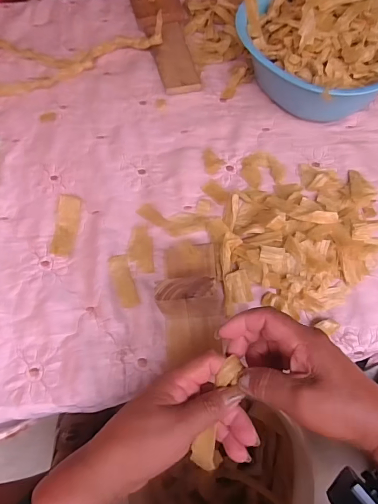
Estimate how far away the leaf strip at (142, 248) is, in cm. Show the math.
Edges: (141, 224), (142, 272)
True span ≈ 6.7 cm
Span in the image = √((142 - 141)² + (272 - 224)²) = 48 px
Focal length ≈ 390 px
Distance from the camera = focal length × true span / span in the image = 390 × 6.7 / 48 = 54.4 cm
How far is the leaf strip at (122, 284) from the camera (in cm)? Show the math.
Edges: (115, 255), (131, 307)
True span ≈ 7.3 cm
Span in the image = √((131 - 115)² + (307 - 255)²) = 54 px
Distance from the camera = focal length × true span / span in the image = 390 × 7.3 / 54 = 52.7 cm
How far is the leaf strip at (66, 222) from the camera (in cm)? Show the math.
Edges: (72, 195), (61, 257)
True span ≈ 8.8 cm
Span in the image = √((72 - 61)² + (257 - 195)²) = 63 px
Distance from the camera = focal length × true span / span in the image = 390 × 8.8 / 63 = 54.5 cm
